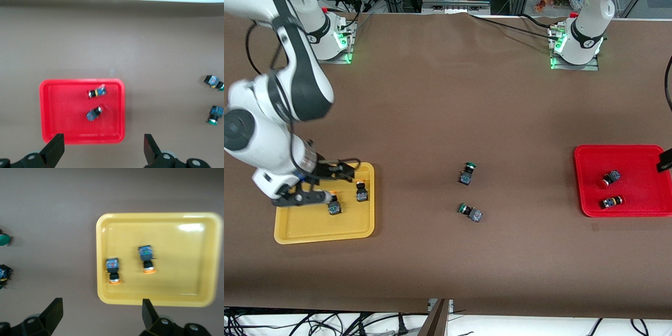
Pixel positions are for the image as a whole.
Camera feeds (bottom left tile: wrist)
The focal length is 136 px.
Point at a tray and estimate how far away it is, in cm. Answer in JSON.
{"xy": [182, 255], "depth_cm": 39.6}
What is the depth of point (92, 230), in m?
0.406
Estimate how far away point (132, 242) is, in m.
0.403
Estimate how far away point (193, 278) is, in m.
0.404
